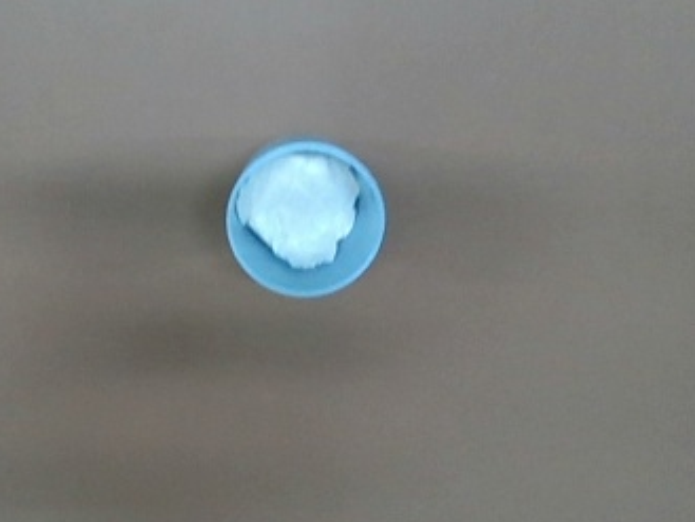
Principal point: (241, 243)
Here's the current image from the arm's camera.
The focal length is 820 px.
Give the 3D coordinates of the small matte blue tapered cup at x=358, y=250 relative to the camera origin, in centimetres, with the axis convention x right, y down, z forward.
(6.5, 0.4, 45.6)
